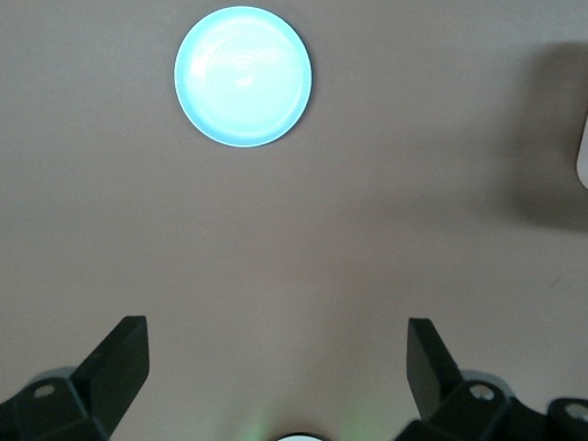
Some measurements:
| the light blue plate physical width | 18.3 centimetres. |
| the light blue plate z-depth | 59.5 centimetres. |
